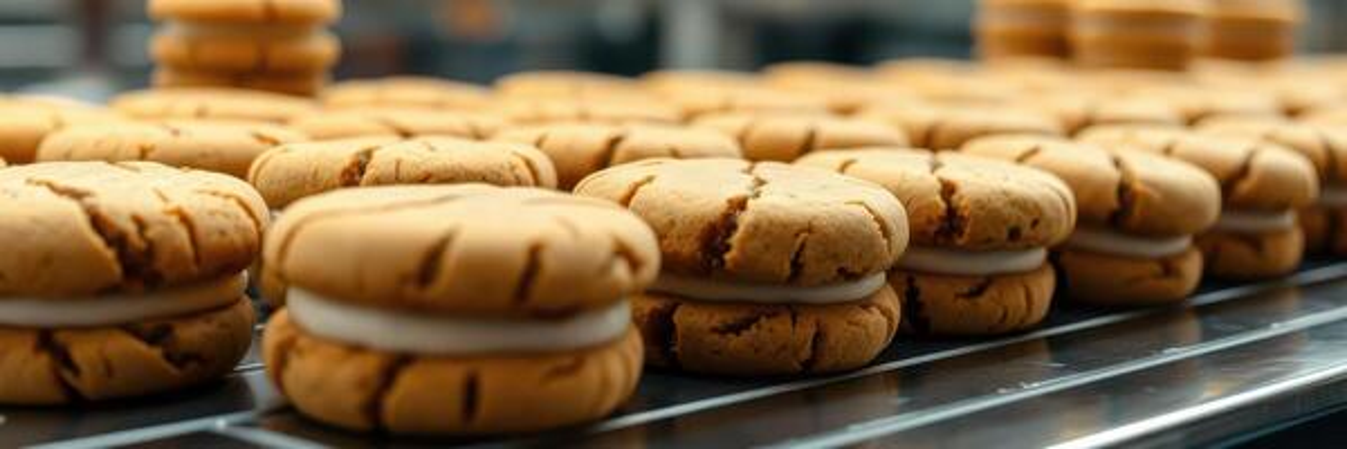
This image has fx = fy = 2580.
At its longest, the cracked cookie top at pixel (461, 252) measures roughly 6.0 cm.
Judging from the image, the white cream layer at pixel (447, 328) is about 5.2 cm long.
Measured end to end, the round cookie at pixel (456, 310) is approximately 5.5 cm.
